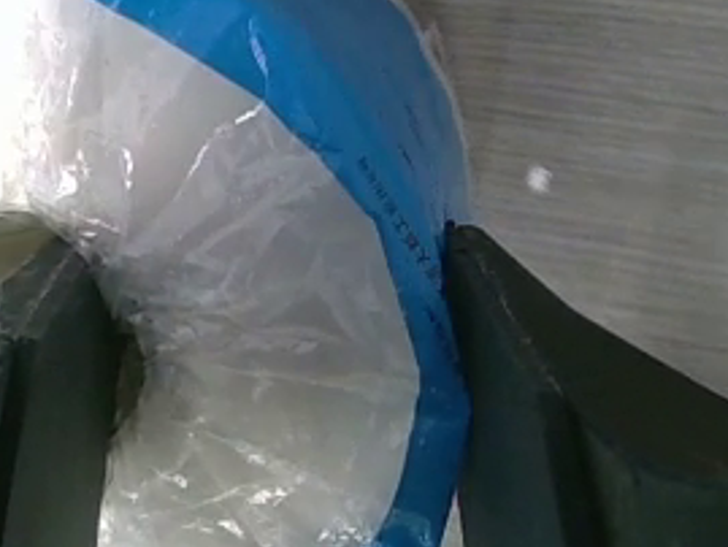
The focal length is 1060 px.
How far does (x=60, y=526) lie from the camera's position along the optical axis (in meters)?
0.108

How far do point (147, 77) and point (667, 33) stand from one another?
0.127m

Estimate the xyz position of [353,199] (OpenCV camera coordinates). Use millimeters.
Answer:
(-1, -8, 113)

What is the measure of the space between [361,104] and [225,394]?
0.037m

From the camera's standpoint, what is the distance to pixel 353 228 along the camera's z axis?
0.375 ft

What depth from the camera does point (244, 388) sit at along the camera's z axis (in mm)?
123

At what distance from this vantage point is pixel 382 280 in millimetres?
116

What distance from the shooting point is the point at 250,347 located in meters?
0.121

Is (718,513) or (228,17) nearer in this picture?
(718,513)

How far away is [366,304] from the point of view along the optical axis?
0.117 meters

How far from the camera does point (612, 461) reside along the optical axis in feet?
0.234

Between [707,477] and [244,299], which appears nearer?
[707,477]

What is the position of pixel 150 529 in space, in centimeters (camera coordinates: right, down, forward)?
(-2.6, 3.0, 13.1)

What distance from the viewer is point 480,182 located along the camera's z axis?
222mm

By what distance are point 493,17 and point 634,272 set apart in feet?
0.195

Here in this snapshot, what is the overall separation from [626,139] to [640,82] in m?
0.012

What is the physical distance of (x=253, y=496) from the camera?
5.01 inches

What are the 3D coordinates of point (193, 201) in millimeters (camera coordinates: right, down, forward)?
(-19, -8, 116)

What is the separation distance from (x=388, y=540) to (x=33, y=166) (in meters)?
0.059

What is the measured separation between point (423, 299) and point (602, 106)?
11.0 cm
